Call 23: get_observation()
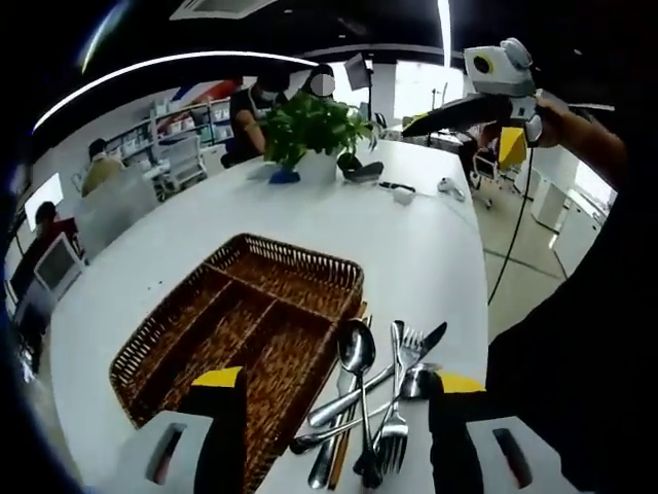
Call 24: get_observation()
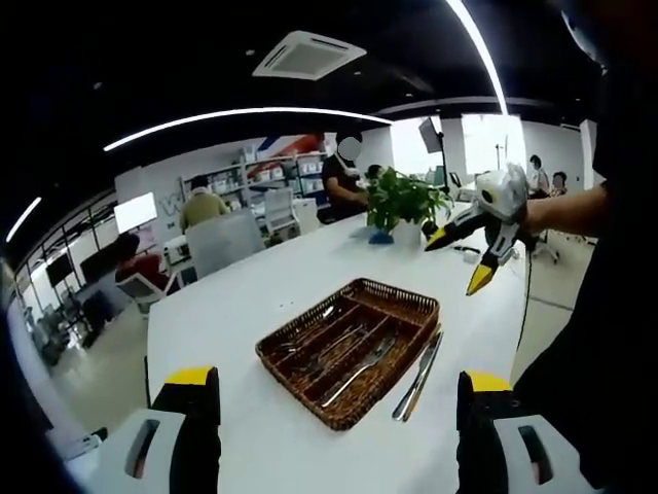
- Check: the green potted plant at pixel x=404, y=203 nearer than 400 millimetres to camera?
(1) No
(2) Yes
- (1) No
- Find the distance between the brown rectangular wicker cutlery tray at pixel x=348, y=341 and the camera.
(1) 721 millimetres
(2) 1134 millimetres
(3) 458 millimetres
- (3) 458 millimetres
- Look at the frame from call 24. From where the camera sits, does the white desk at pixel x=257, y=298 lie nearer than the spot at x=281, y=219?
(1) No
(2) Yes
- (2) Yes
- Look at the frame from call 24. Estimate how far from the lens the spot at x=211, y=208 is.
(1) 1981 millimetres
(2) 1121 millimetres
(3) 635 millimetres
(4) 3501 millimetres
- (1) 1981 millimetres
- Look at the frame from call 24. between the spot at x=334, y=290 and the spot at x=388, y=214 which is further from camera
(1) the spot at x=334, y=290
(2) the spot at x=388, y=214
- (2) the spot at x=388, y=214
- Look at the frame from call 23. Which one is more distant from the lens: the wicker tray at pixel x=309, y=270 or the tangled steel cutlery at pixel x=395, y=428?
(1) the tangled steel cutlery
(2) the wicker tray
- (2) the wicker tray
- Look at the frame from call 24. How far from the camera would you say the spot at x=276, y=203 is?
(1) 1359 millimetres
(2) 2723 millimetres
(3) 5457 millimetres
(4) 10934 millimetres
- (2) 2723 millimetres
